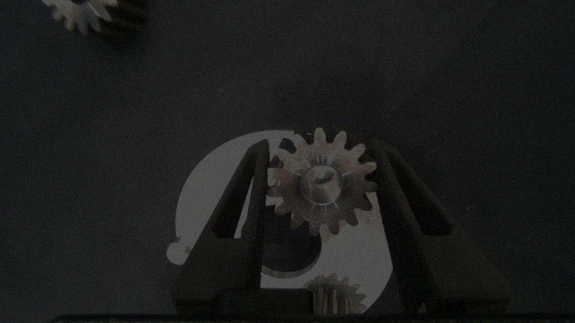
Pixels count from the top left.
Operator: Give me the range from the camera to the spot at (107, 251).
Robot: 0.212 m
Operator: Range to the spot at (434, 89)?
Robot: 0.153 m
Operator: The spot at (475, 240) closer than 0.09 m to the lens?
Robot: No
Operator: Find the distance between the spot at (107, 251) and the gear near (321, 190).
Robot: 0.186 m
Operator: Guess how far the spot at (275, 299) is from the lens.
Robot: 0.059 m
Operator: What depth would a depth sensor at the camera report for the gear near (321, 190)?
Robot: 0.111 m
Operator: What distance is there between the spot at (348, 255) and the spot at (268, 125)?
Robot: 0.090 m
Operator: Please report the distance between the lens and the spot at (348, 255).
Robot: 0.173 m
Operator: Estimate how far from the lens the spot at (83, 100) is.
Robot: 0.187 m
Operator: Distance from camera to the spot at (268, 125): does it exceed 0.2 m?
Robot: No
